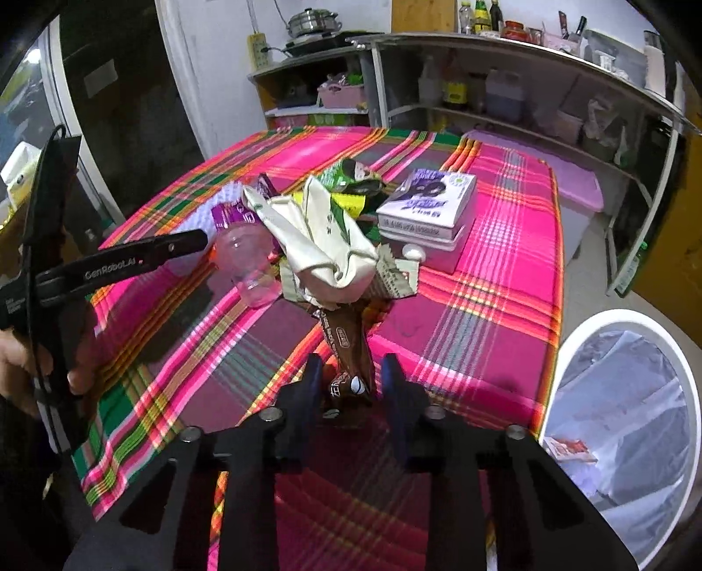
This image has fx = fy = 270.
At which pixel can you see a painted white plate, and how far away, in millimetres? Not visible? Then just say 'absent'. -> absent
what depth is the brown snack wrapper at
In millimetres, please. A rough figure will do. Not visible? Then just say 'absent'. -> 117 mm
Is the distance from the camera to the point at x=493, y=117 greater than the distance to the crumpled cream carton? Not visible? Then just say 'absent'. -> Yep
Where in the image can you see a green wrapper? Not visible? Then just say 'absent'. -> x=351, y=176
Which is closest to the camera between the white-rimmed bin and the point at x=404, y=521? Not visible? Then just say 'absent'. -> The point at x=404, y=521
